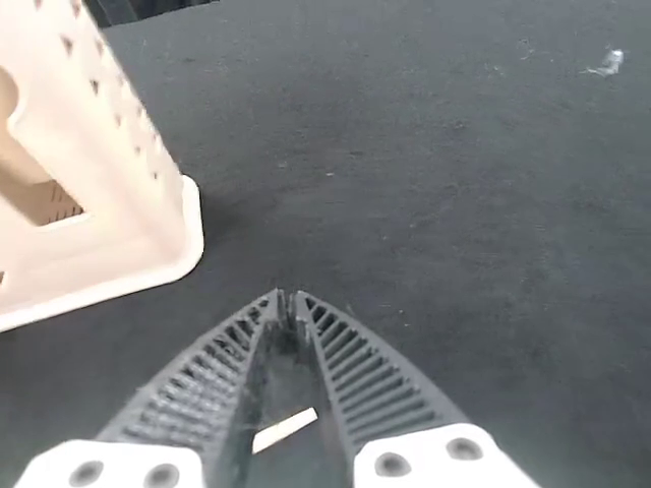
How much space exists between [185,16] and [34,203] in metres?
0.242

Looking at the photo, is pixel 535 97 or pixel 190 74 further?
pixel 190 74

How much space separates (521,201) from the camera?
0.213 m

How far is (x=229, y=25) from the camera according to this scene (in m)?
0.345

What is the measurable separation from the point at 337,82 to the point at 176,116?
0.105 m

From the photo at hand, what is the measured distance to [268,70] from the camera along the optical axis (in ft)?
1.001

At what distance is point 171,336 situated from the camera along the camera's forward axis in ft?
0.685

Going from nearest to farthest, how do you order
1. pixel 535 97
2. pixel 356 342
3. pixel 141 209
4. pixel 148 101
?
pixel 356 342 → pixel 141 209 → pixel 535 97 → pixel 148 101

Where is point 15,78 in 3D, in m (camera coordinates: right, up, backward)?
(-0.091, 0.047, -0.138)

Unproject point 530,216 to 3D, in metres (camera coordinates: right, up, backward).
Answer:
(0.094, 0.010, -0.208)

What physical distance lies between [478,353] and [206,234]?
0.462 feet

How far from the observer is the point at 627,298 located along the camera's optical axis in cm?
18.0

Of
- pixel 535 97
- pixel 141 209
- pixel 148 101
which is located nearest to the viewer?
pixel 141 209

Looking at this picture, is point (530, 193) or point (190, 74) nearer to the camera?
point (530, 193)

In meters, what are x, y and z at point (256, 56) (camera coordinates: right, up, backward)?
(-0.043, 0.124, -0.317)

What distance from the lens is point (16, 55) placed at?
134 millimetres

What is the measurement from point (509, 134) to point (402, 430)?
19.3 centimetres

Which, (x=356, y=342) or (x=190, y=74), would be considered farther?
(x=190, y=74)

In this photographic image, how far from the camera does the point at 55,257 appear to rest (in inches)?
7.79

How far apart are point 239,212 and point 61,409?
0.119 meters

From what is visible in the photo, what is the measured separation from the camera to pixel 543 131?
0.233m

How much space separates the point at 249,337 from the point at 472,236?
5.15 inches

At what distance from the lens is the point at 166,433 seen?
0.083 m
